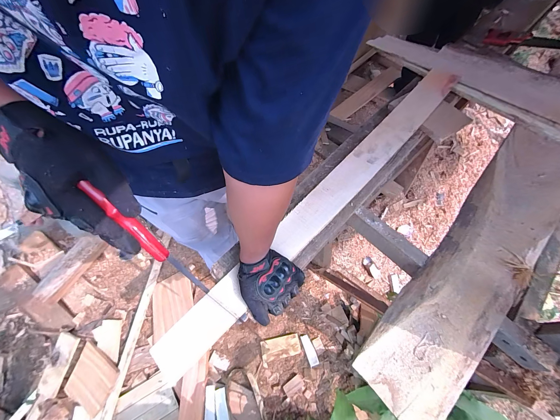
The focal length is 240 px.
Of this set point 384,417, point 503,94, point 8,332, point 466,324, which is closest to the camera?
point 466,324

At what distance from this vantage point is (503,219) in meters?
0.53

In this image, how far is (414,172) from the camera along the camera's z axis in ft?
4.01

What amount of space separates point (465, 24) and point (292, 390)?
202.7 centimetres

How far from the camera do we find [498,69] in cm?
73.9

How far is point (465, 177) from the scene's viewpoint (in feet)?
4.44

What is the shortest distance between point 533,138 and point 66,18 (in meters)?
0.92

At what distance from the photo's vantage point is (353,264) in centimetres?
122.6

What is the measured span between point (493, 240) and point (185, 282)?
1.14m

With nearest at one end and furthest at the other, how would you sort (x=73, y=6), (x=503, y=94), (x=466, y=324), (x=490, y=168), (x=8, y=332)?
1. (x=73, y=6)
2. (x=466, y=324)
3. (x=490, y=168)
4. (x=503, y=94)
5. (x=8, y=332)

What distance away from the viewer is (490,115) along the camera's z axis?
1685 millimetres

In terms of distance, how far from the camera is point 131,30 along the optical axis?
0.520 feet

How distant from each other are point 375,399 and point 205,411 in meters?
0.65

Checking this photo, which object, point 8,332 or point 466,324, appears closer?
point 466,324

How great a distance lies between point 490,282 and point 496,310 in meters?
0.05

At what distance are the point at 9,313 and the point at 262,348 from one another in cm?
132.1

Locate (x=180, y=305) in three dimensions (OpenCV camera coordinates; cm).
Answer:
(-45.5, 43.7, 109.6)

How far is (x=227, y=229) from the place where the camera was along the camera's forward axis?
86.1cm

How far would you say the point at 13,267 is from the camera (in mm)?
1241

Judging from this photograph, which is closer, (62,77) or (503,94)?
(62,77)

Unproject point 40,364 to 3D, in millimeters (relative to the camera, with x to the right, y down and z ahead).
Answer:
(-1176, 759, 1181)

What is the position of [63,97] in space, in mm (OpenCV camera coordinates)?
(-200, -104, 223)
